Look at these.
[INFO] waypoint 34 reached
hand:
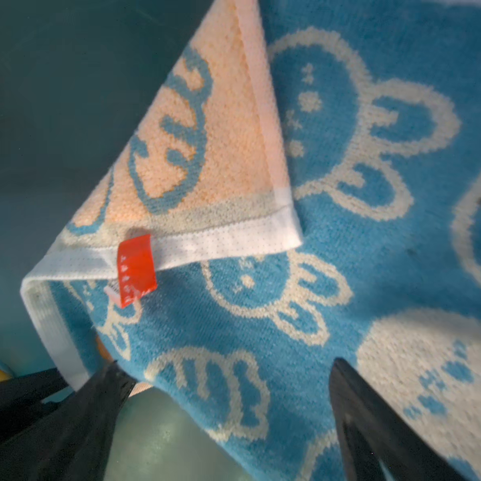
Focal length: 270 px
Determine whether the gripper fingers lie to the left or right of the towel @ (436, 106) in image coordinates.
Left.
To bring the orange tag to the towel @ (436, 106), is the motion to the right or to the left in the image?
Right.
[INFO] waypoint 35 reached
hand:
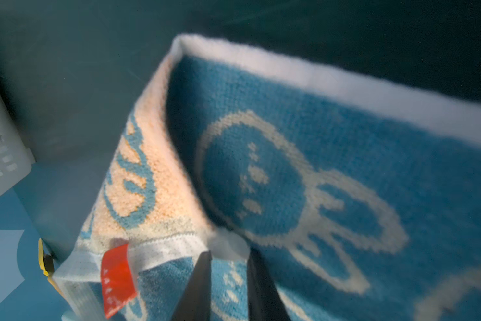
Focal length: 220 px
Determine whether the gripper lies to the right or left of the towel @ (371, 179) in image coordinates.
Left.
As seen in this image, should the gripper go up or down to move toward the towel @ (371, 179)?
Up.
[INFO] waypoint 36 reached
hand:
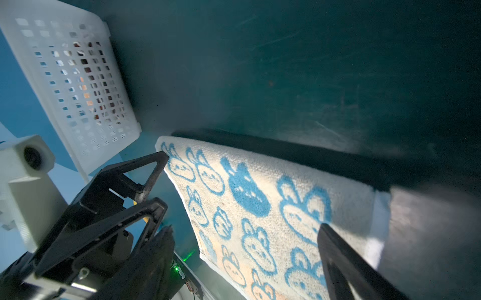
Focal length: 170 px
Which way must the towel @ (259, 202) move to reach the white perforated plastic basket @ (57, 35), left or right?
Left.
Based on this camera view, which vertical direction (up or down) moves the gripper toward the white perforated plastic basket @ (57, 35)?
Up.
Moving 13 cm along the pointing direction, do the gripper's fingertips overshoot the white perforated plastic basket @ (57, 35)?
No.
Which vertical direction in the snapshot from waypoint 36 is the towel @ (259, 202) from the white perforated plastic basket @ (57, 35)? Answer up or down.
Down.
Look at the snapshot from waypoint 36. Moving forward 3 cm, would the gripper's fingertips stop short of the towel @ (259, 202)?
Yes.
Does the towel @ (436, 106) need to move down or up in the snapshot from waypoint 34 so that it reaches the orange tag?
Down.
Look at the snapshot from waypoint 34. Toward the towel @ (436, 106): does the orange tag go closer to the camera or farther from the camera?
Closer.
